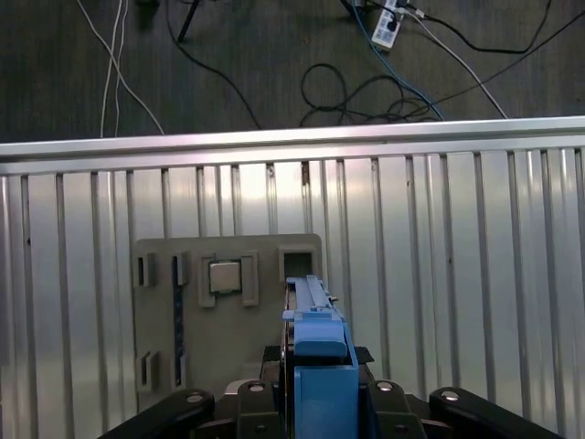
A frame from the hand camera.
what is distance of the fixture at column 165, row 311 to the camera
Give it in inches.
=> About 15.7 in.
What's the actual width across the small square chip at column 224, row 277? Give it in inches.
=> About 1.3 in.
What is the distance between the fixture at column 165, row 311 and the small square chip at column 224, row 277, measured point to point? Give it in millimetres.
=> About 77 mm.
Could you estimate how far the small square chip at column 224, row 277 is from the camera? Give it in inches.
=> About 15.5 in.
